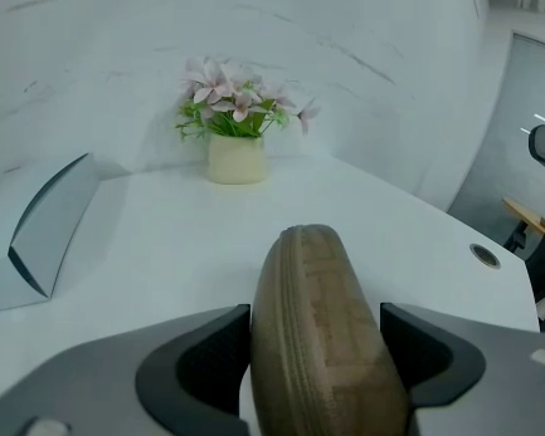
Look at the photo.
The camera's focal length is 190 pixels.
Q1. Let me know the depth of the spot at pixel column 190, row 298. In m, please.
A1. 0.145 m.

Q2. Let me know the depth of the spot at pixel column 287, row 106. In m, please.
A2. 0.272 m.

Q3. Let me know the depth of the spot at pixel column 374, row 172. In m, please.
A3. 0.750 m.

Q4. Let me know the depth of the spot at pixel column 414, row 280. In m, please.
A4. 0.164 m.

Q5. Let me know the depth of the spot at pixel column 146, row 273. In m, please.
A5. 0.160 m.

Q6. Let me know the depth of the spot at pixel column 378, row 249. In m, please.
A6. 0.206 m.

